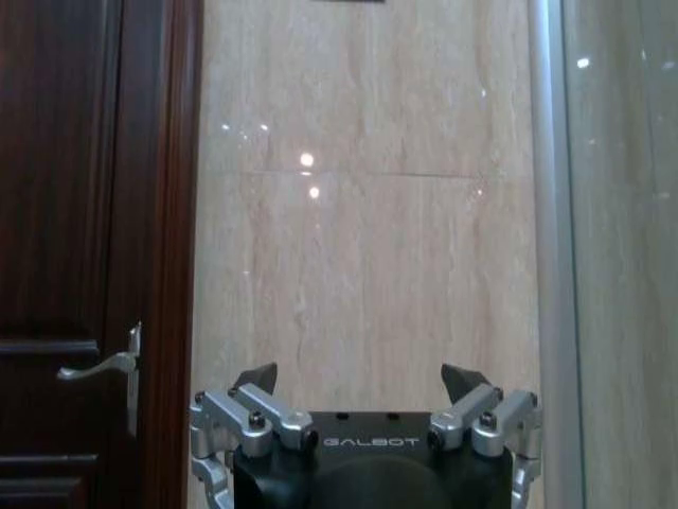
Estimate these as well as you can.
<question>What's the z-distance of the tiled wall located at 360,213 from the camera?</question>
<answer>Measured from the camera, the tiled wall located at 360,213 is 51cm away.</answer>
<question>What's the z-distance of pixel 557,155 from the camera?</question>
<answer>Seen from the camera, pixel 557,155 lies at a depth of 49cm.</answer>
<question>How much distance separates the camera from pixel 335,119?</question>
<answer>The distance from the camera to pixel 335,119 comes out to 52cm.</answer>
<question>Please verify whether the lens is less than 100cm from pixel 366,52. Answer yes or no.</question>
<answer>Yes</answer>
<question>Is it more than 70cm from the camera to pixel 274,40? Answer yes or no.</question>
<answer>No</answer>
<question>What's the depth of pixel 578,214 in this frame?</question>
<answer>Pixel 578,214 sits 48cm from the camera.</answer>
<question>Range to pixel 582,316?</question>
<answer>Pixel 582,316 appears at a camera distance of 47cm.</answer>
